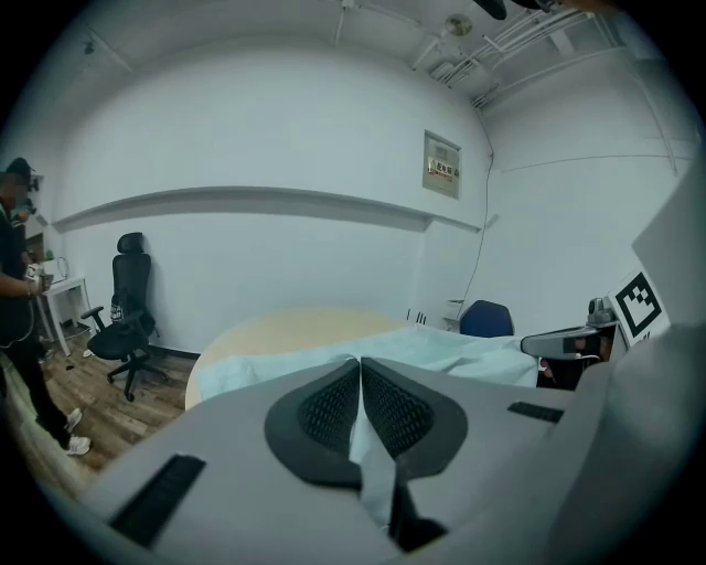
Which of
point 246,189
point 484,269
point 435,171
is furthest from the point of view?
point 484,269

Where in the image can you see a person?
[18, 297]

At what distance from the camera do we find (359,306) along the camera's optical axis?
4.600 ft

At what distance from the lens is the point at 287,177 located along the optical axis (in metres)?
0.91

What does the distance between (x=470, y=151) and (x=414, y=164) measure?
0.77 metres

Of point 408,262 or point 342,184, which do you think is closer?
point 342,184

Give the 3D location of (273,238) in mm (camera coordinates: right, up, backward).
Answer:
(-571, 288, -1109)

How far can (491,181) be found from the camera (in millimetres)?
1263

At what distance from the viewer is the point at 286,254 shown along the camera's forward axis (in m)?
1.16

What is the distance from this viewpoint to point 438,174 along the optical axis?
46.81 inches

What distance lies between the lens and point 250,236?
41.83 inches

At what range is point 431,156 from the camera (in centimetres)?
113.3

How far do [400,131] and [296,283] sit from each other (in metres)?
1.42

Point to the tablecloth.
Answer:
(370, 465)

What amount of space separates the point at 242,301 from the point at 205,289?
314 mm

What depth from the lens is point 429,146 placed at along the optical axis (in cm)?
110.6

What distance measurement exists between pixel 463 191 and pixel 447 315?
122.0 centimetres

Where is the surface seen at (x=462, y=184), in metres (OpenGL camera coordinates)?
(1.006, 0.863, -1.239)

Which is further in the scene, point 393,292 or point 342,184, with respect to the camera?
point 393,292
